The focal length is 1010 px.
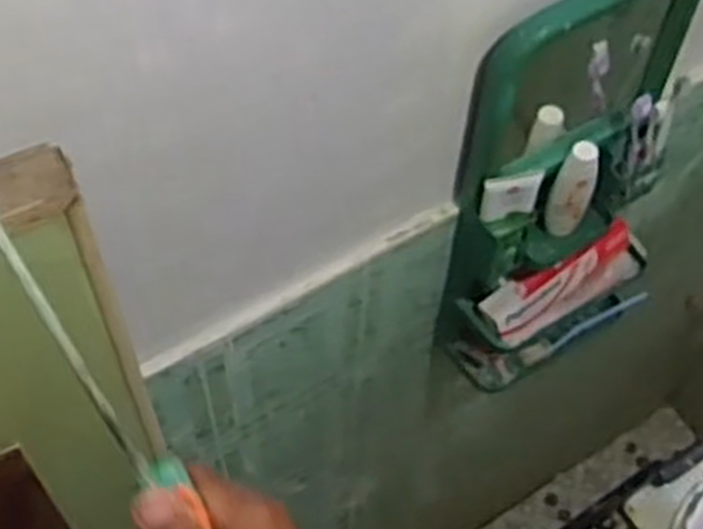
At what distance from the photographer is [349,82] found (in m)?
0.863

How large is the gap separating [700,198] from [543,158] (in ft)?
3.299

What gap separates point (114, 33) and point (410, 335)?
0.742 m

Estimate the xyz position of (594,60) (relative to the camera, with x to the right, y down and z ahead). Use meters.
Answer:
(0.266, -0.222, 1.119)

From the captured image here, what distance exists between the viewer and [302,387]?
124.1 cm

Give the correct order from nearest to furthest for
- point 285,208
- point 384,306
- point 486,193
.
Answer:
point 285,208
point 486,193
point 384,306

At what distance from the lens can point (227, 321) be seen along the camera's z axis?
3.246ft

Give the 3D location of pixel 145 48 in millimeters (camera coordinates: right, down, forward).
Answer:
(-139, -146, 692)

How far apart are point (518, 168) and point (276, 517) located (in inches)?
29.22

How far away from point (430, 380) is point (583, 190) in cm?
46.6

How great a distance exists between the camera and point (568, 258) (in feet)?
4.039

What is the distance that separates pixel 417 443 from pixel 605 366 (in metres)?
1.036

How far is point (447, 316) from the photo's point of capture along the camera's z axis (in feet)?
4.247

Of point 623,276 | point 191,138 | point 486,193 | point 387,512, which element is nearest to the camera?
point 191,138

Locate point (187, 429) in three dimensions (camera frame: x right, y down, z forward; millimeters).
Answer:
(-182, 184, 1117)

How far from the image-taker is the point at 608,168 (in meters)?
1.162

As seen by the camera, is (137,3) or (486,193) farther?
(486,193)

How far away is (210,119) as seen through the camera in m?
0.783

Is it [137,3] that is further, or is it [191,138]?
[191,138]

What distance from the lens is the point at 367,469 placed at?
5.261 feet

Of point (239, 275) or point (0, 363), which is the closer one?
point (0, 363)

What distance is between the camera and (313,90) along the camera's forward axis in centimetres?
84.0

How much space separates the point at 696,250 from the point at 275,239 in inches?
54.09
